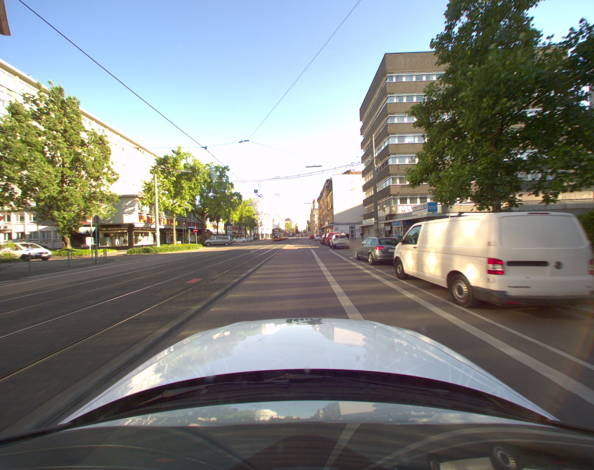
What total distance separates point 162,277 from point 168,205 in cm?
3068

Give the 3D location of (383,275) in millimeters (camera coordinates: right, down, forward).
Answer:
(3082, 1537, 8269)

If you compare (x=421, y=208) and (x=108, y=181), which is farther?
(x=108, y=181)

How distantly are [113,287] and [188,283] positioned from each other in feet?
7.12

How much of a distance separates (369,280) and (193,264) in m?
9.09

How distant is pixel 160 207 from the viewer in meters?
32.4

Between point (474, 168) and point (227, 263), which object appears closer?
point (474, 168)

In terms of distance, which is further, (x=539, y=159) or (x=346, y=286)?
(x=539, y=159)

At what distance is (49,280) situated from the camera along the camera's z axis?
934 cm

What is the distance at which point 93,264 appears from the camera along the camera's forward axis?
15.4 m

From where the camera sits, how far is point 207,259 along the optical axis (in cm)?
1464

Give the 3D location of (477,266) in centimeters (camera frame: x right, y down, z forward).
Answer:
(333, 61, 420)

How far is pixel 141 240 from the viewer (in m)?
37.5

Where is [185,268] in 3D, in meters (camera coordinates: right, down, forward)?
(-5.34, 1.59, 10.27)

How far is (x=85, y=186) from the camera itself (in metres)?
27.9

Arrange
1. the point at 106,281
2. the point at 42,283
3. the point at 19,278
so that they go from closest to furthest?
the point at 106,281 → the point at 42,283 → the point at 19,278

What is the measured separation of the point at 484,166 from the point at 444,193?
1987mm

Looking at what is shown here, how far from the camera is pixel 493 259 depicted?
159 inches

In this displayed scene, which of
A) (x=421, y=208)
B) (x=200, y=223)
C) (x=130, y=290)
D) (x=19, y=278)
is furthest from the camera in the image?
(x=200, y=223)

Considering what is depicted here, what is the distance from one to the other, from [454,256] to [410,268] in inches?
83.3

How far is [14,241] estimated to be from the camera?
788 inches

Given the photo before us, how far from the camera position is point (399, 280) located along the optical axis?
24.0ft

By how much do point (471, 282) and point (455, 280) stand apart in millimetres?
465
